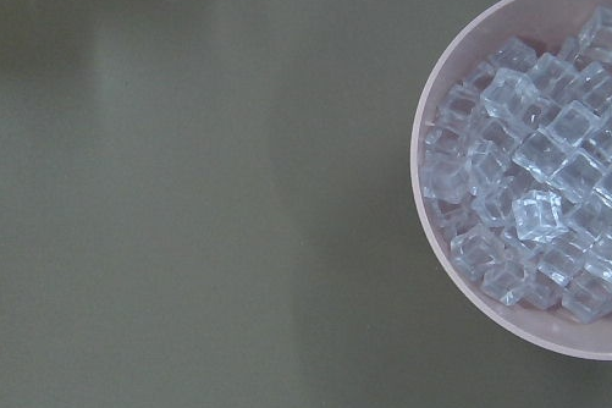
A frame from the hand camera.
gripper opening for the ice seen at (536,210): 27 mm
